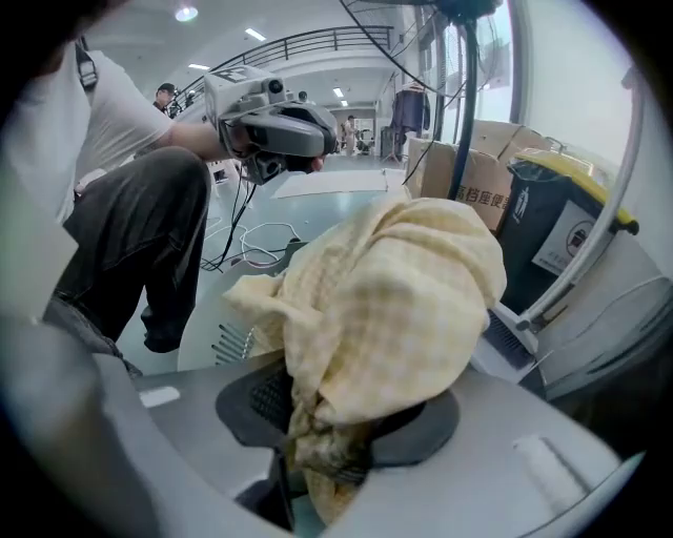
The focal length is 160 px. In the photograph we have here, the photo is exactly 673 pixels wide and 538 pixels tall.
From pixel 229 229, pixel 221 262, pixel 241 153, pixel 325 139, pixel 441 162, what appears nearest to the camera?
pixel 325 139

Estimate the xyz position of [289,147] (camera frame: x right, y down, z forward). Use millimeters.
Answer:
(-42, -109, 119)

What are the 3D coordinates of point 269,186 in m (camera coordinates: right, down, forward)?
(-0.830, -1.030, 1.759)

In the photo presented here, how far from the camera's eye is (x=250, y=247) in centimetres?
81.8

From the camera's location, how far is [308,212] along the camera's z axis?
1.084 metres

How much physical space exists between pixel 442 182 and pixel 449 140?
5.977ft

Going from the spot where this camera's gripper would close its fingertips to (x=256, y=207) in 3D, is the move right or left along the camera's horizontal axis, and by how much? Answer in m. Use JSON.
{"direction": "left", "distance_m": 0.700}

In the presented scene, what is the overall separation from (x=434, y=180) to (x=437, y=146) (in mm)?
153

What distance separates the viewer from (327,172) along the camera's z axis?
2.088 metres

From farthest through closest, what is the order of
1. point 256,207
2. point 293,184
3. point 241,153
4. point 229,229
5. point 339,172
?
point 339,172
point 293,184
point 256,207
point 229,229
point 241,153

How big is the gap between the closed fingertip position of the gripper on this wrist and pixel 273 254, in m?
0.724

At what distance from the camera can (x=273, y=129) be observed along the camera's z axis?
110 millimetres

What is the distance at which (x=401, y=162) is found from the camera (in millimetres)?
2676

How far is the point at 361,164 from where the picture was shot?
2518 mm

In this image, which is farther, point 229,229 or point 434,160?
point 229,229

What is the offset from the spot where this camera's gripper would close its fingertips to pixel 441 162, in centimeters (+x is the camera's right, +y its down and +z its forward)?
(46.7, -52.6, 44.2)

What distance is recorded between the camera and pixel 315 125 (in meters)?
0.111

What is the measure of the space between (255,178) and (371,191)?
136.5 cm

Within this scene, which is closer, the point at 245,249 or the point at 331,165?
the point at 245,249

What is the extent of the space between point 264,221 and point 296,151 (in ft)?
3.470

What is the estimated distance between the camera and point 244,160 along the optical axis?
168 mm

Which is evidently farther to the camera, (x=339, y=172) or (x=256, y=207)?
(x=339, y=172)

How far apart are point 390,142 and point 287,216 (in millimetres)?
3276

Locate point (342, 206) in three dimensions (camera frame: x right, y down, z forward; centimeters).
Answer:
(4.1, -46.4, 112.4)

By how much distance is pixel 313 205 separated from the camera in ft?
3.870

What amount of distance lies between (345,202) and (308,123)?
3.780ft
